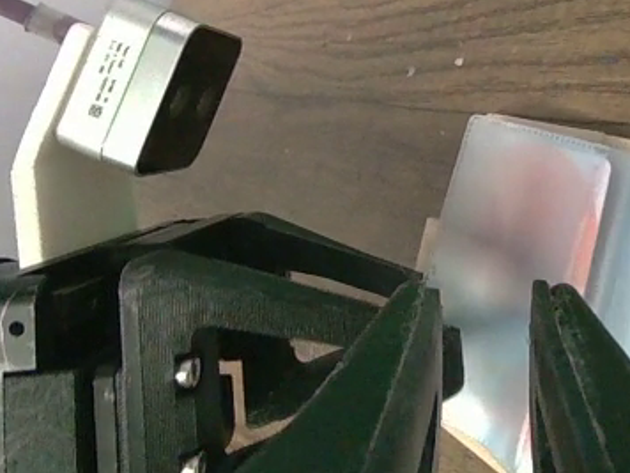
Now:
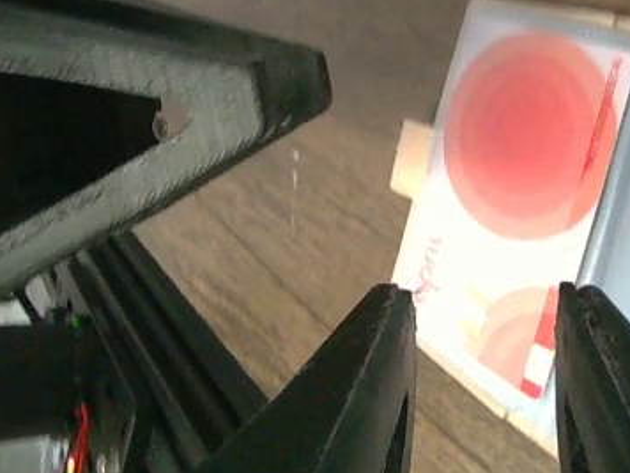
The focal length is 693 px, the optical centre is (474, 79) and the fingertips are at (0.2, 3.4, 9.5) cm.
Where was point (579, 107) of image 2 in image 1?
[565, 209]
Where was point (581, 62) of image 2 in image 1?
[565, 168]
